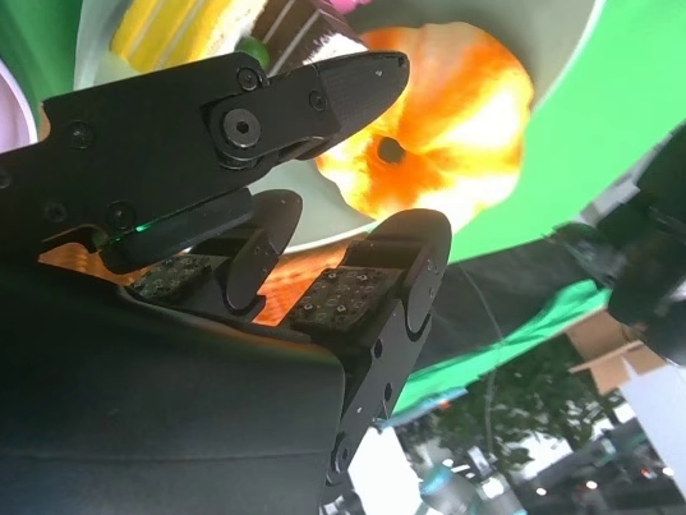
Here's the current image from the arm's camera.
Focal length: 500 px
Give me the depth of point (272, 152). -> 8.5 cm
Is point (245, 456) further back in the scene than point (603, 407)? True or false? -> false
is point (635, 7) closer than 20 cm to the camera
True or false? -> false
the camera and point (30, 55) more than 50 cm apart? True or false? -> false
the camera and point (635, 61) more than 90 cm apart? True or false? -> false
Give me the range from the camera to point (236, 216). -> 8.4 cm
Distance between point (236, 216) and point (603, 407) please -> 508.6 cm
